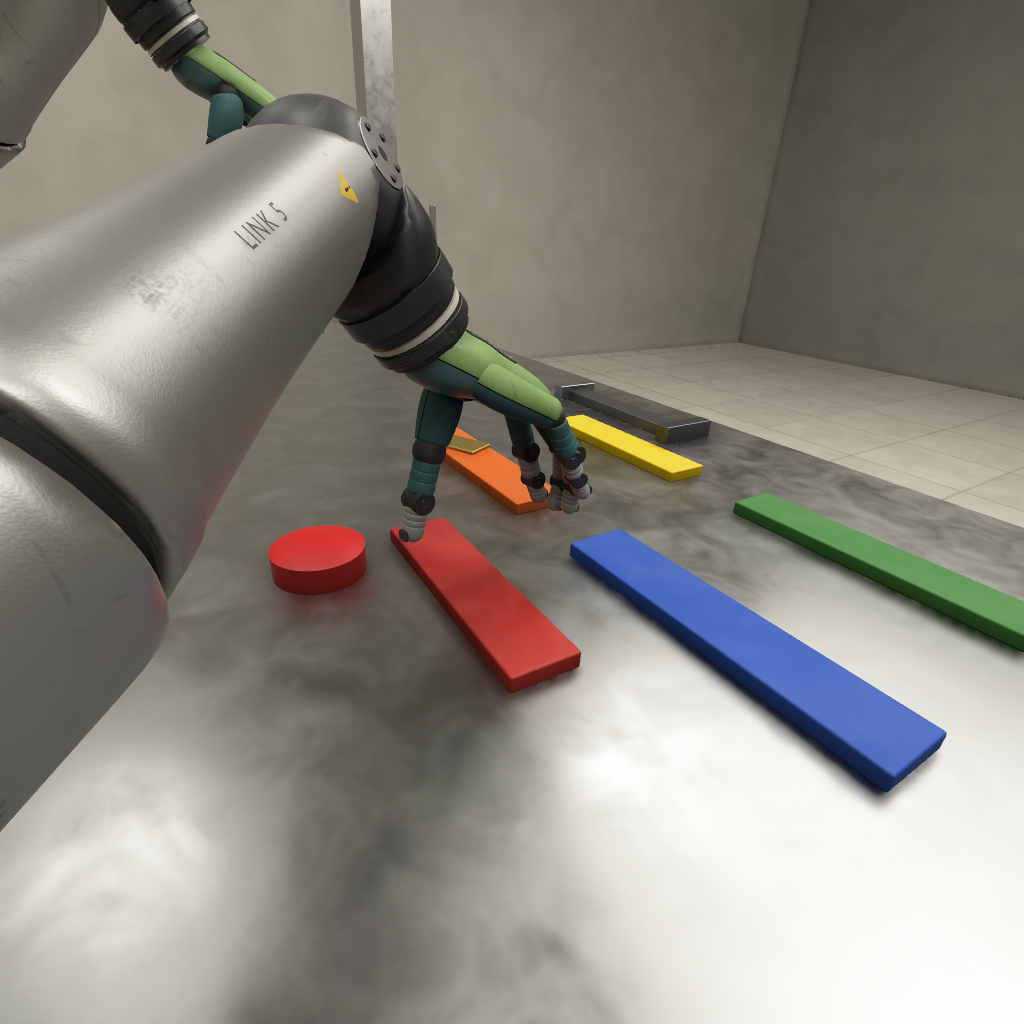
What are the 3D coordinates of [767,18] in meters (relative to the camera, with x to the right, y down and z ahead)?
(2.552, -4.929, 5.592)

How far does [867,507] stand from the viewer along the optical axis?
2.074 feet

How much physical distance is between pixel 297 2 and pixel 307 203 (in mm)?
4943

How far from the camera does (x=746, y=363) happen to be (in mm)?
5977

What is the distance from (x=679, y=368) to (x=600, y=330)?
99.5 centimetres

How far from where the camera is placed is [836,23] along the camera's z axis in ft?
18.423

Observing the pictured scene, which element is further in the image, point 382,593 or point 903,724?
point 382,593

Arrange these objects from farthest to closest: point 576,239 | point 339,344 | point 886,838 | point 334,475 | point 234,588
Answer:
1. point 576,239
2. point 339,344
3. point 334,475
4. point 234,588
5. point 886,838

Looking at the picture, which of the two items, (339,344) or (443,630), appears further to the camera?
(339,344)

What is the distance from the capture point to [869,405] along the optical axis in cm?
454.8

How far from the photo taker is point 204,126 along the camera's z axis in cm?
366.8

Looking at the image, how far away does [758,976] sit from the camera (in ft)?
0.724

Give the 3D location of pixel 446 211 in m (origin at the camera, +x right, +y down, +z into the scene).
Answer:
(-0.549, -2.519, 4.693)

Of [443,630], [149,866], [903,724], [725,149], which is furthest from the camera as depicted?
[725,149]

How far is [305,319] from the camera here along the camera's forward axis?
0.170 m

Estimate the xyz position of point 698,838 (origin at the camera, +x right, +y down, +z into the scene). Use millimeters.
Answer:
(90, 158, 271)

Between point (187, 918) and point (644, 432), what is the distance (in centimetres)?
75.9

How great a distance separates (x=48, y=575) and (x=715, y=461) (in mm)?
753

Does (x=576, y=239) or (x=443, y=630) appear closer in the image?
(x=443, y=630)

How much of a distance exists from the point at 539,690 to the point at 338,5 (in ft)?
16.629

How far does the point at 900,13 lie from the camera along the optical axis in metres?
5.165

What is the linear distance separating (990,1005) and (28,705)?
1.080 feet

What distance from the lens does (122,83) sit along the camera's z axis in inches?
133.53
